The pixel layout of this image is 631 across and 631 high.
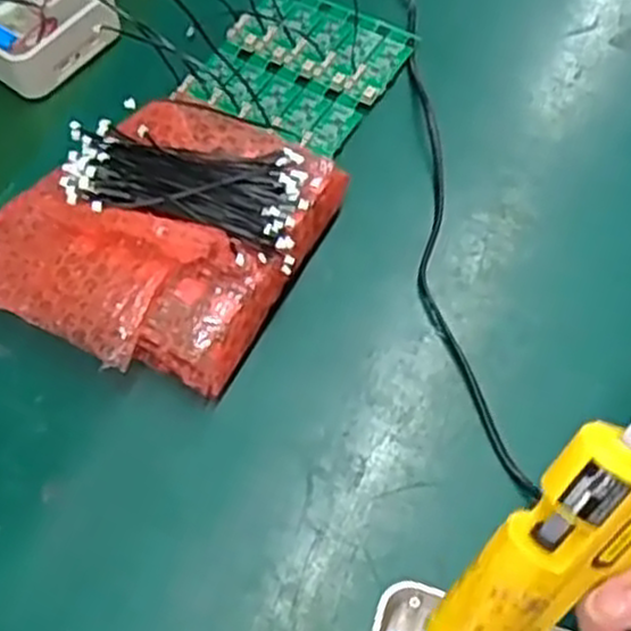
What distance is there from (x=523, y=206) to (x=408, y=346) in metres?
0.125

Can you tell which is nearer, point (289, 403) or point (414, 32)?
point (289, 403)

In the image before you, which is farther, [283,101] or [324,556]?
[283,101]

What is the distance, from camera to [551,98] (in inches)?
23.46

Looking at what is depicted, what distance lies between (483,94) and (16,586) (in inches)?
17.08

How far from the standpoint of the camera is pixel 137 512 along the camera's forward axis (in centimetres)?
44.3

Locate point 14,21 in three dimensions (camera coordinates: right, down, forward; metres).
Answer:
(-0.227, -0.222, 0.630)

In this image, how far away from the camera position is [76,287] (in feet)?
1.564

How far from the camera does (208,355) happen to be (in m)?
0.463

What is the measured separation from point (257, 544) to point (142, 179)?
8.66 inches

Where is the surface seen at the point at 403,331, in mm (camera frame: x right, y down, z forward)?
(52, 10, 504)

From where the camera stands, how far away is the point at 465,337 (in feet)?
1.646

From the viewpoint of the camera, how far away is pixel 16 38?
607mm

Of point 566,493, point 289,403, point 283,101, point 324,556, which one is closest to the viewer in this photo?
point 566,493

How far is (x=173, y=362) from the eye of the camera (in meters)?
0.466

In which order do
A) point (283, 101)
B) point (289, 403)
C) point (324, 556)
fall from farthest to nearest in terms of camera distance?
point (283, 101)
point (289, 403)
point (324, 556)

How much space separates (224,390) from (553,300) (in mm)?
206

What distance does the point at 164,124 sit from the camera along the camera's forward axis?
52.5cm

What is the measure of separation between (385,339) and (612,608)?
0.719 feet

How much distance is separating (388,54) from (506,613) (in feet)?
1.353

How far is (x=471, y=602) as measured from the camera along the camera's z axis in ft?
1.073

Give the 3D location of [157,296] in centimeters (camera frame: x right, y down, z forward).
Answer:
(-9.0, -1.1, 47.0)

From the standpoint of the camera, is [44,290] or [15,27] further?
[15,27]
